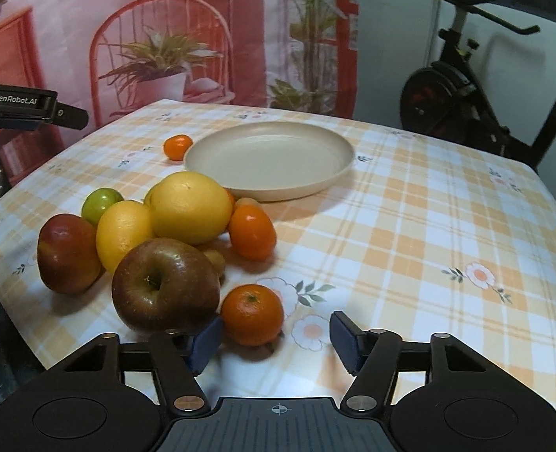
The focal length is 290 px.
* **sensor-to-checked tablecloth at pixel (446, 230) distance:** 250 millimetres
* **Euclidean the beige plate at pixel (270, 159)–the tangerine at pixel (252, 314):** 251 millimetres
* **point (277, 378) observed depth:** 151 millimetres
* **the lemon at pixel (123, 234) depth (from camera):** 187 millimetres
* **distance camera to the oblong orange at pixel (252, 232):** 209 millimetres
